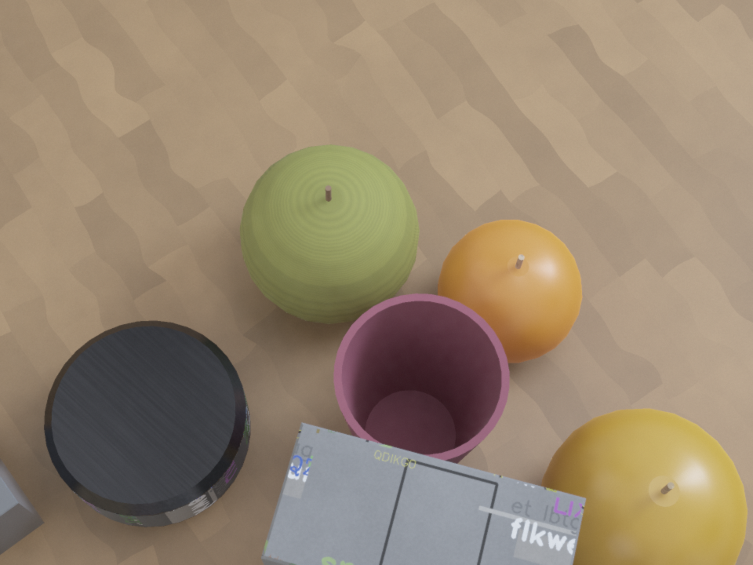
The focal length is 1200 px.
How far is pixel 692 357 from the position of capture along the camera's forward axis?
554 mm

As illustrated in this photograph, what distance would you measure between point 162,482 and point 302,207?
127mm

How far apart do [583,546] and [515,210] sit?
7.14 inches

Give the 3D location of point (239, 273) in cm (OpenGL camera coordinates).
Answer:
(-6.5, 0.4, -56.5)

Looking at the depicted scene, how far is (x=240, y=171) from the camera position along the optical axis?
58.4 cm

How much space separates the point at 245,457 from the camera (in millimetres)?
526

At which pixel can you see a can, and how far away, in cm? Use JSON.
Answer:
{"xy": [148, 423], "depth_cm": 50.1}

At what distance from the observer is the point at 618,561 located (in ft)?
1.490

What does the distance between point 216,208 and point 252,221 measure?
71 millimetres

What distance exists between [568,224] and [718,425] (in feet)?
0.386

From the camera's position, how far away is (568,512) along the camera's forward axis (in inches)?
13.71

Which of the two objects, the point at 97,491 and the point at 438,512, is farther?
the point at 97,491

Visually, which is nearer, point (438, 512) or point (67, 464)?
point (438, 512)

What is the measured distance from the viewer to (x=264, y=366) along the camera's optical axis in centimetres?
54.8

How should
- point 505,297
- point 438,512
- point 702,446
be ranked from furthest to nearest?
point 505,297 → point 702,446 → point 438,512

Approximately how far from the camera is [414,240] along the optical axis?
0.520 metres

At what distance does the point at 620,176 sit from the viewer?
58.8 cm

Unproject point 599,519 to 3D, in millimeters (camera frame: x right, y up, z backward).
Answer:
(85, -90, -456)
